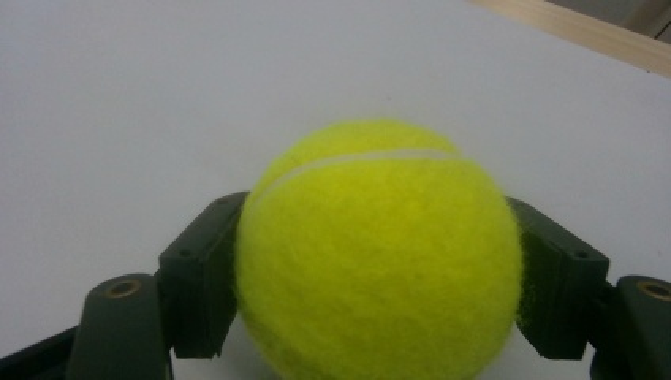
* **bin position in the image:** Not in view
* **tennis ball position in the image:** (x=375, y=255)
